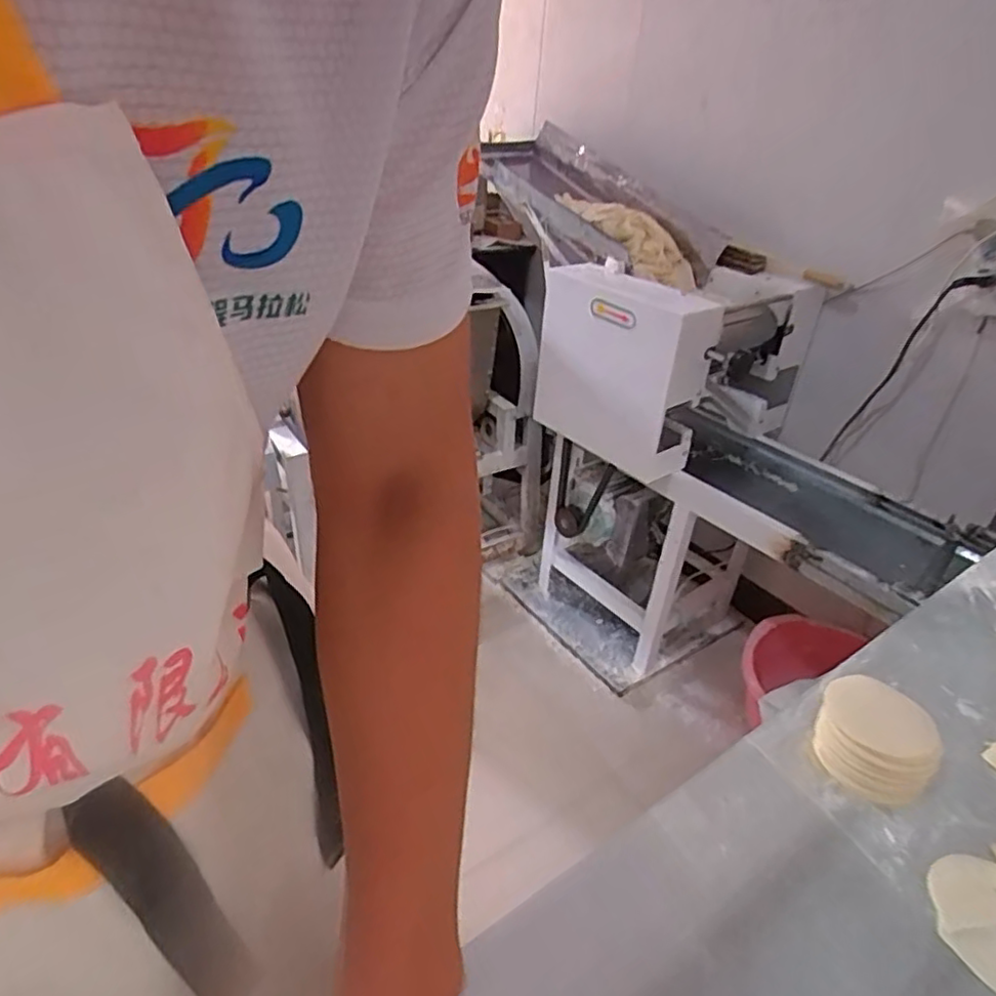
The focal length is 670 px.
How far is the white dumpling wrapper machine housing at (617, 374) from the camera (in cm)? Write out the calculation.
Edge pixels: (643, 279), (596, 456)
Real span ≈ 38.5 cm
Span in pixels = √((643 - 596)² + (456 - 279)²) = 183 px
Depth = focal length × real span / span in pixels = 670 × 38.5 / 183 = 141.0 cm
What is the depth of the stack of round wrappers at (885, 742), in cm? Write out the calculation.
Edge pixels: (816, 713), (937, 773)
Real span ≈ 11.4 cm
Span in pixels = √((937 - 816)² + (773 - 713)²) = 135 px
Depth = focal length × real span / span in pixels = 670 × 11.4 / 135 = 56.6 cm
